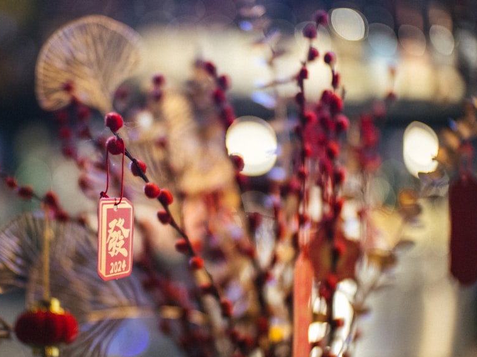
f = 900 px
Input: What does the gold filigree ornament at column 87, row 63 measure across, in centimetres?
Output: about 9.7 cm
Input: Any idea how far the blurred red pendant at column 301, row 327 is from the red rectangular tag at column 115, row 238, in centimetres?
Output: about 16.6 cm
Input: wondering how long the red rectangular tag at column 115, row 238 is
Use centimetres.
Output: about 5.7 cm
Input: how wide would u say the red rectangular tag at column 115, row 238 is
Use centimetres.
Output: about 2.4 cm
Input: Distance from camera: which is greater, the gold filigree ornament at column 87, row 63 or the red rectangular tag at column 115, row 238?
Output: the gold filigree ornament
